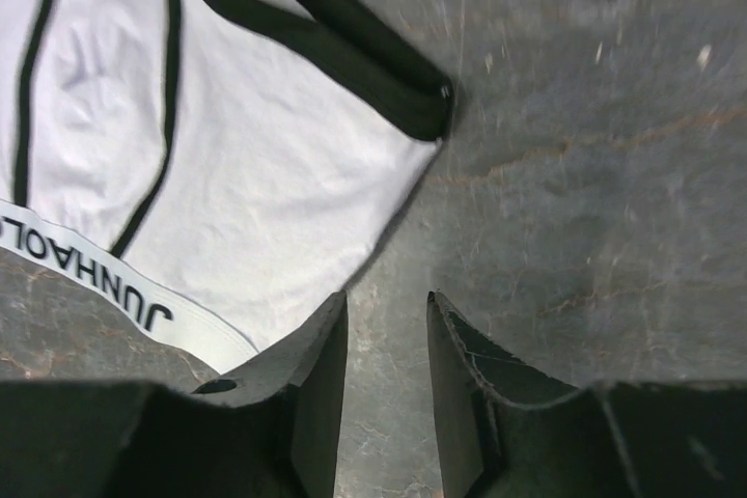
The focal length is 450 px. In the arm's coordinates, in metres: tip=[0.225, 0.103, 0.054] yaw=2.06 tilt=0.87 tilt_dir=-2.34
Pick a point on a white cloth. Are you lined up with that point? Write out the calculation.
White cloth: pixel (163, 109)
Going straight down, the gripper lands at: (425, 281)
Offset right in the image ≈ -0.138 m
Offset up in the image ≈ 0.083 m
Image right, in the arm's axes = (cos(yaw), sin(yaw)) = (cos(2.06), sin(2.06)) = (-0.470, 0.883)
Image up, in the arm's axes = (-sin(yaw), cos(yaw)) = (-0.883, -0.470)
Move = offset right × image right + offset up × image up = -0.138 × (-0.470, 0.883) + 0.083 × (-0.883, -0.470) = (-0.008, -0.161) m
Goal = tip + move = (0.225, 0.103) + (-0.008, -0.161) = (0.217, -0.058) m
Distance to move = √((-0.008)² + (-0.161)²) = 0.161 m
Lined up (within 0.02 m)? 0.161 ≥ 0.02, so no
